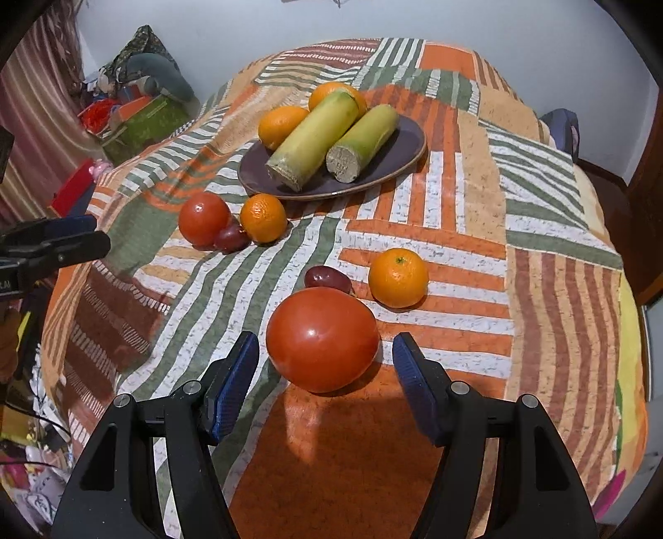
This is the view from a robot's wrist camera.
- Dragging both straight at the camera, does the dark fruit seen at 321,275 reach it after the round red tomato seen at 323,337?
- Yes.
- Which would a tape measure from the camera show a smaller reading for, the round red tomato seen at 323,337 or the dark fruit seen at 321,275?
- The round red tomato.
